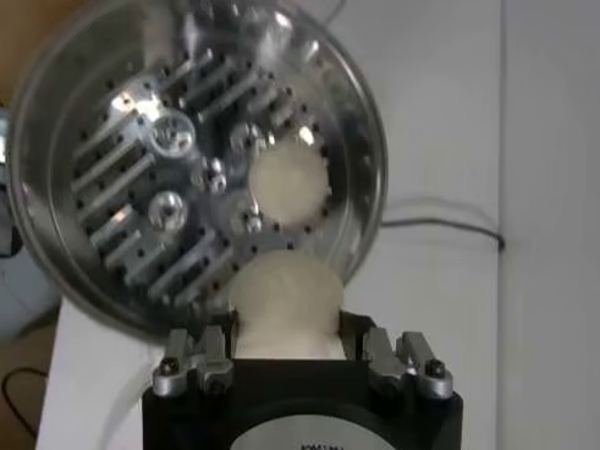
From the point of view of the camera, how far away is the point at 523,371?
55.5cm

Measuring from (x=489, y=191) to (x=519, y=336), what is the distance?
8.25 inches

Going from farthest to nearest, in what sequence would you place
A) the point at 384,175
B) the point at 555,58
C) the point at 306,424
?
the point at 555,58 → the point at 384,175 → the point at 306,424

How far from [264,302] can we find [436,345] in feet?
1.360

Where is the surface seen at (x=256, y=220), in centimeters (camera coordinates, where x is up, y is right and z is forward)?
(0.4, -4.3, 38.3)

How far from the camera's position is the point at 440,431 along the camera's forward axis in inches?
5.21

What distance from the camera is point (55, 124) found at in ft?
1.092

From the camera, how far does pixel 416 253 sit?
575 mm

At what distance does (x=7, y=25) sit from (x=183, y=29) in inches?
49.23

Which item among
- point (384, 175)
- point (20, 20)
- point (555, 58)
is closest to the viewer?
point (384, 175)

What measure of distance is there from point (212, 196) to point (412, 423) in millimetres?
283

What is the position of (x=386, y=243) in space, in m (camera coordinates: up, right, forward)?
(-0.026, 0.119, 0.567)

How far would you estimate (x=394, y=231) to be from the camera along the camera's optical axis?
0.572 metres

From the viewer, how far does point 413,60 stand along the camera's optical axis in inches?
24.32

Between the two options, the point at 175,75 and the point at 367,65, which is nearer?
the point at 175,75

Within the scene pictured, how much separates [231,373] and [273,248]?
24.0cm

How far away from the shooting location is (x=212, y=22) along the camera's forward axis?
14.37 inches

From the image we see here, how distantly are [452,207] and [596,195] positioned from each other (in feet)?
0.547

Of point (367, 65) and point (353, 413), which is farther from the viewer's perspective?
point (367, 65)

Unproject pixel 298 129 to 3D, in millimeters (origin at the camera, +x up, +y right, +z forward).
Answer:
(96, -2, 403)

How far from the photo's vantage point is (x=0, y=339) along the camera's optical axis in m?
0.907

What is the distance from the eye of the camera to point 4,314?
88.0 cm

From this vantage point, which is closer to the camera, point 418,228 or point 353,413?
point 353,413
